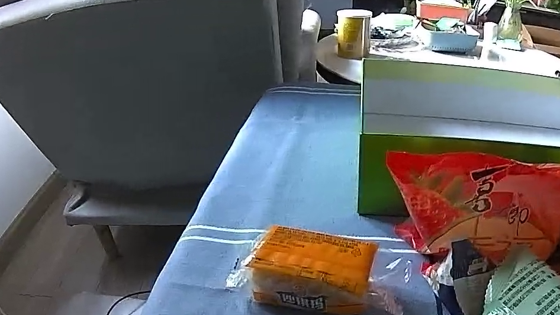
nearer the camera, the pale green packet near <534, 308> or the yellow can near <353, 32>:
pale green packet
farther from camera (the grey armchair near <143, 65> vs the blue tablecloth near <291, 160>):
grey armchair
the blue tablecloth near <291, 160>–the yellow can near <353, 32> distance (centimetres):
73.2
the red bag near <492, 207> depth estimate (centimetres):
24.0
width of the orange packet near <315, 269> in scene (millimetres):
48
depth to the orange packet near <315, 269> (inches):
9.7
